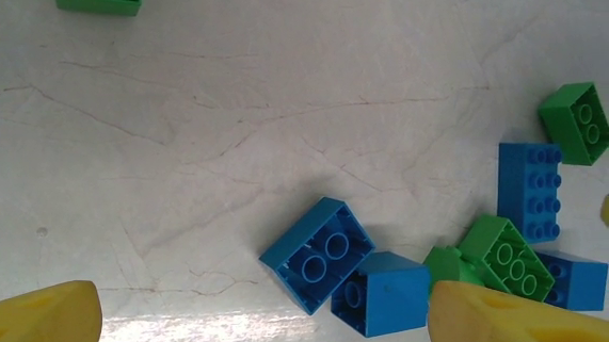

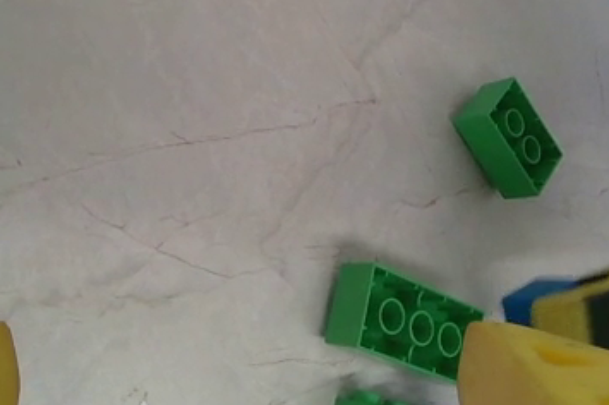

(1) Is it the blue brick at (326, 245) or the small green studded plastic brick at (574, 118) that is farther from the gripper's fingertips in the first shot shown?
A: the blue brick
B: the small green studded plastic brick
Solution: B
